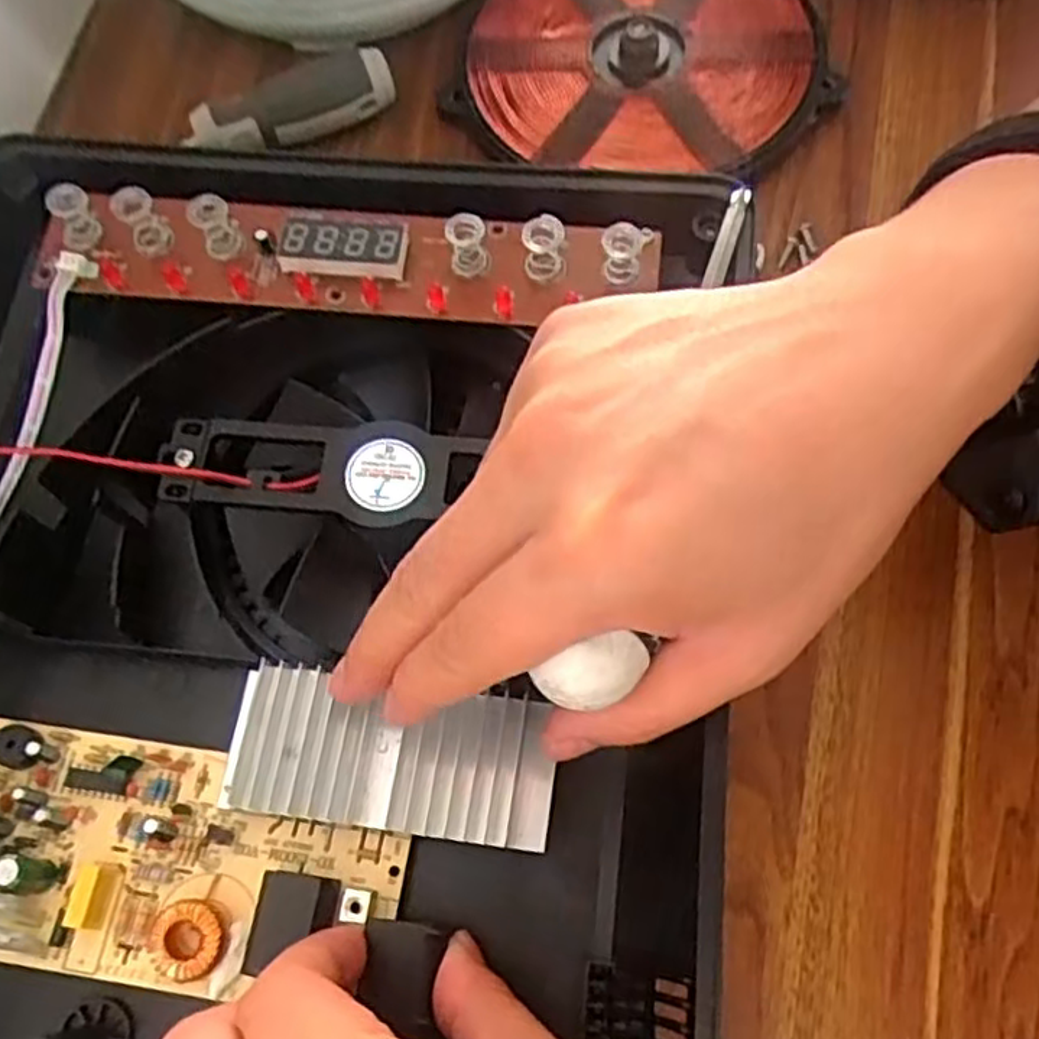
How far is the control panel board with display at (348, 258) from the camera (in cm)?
28.9
